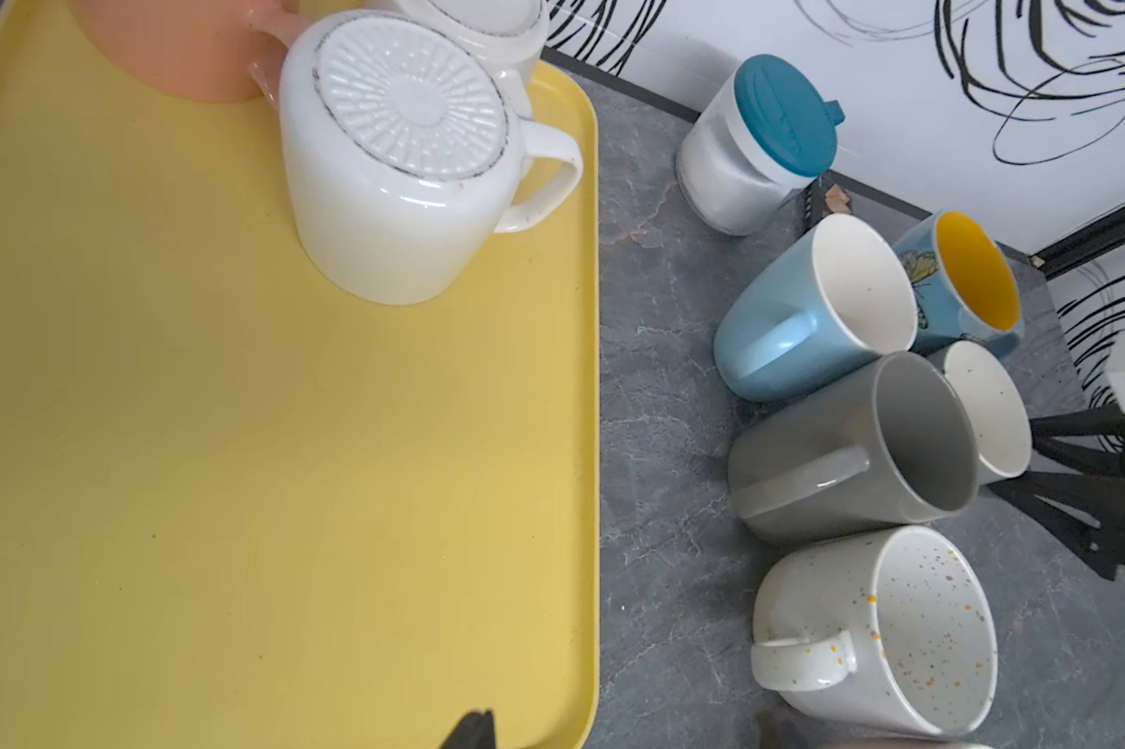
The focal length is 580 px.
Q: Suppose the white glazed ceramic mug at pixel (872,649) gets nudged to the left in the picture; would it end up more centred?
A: Yes
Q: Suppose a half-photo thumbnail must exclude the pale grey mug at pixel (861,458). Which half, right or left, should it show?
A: Left
